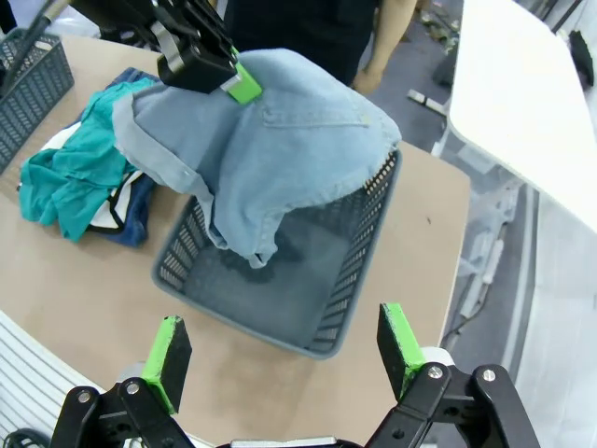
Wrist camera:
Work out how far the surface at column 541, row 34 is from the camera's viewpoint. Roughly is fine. 3 ft.
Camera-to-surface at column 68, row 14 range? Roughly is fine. 5 ft.
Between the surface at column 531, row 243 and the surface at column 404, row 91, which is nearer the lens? The surface at column 531, row 243.
